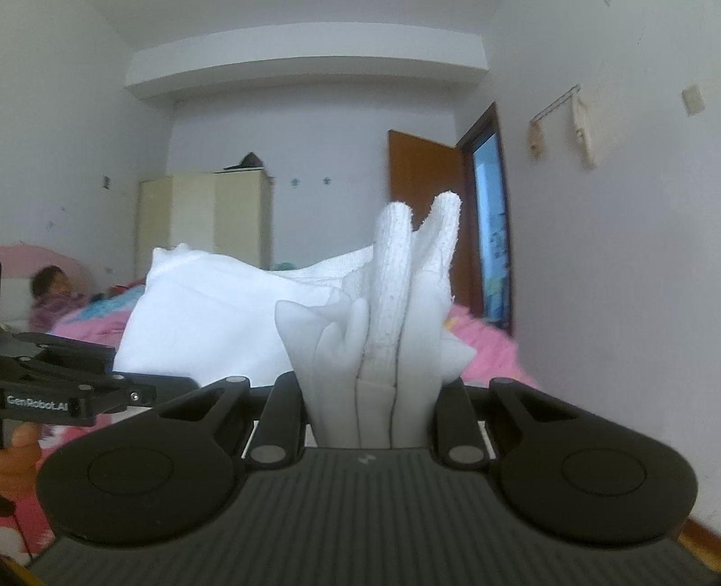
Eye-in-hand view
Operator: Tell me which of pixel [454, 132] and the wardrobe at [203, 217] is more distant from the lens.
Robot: Pixel [454, 132]
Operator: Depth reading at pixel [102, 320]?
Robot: 0.75 m
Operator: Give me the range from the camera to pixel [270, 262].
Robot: 2.52 m
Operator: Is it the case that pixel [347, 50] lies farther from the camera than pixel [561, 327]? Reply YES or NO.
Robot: YES
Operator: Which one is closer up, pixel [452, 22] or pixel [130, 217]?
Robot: Pixel [452, 22]
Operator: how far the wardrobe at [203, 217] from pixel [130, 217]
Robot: 0.69 m
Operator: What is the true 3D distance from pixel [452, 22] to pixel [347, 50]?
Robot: 0.78 m
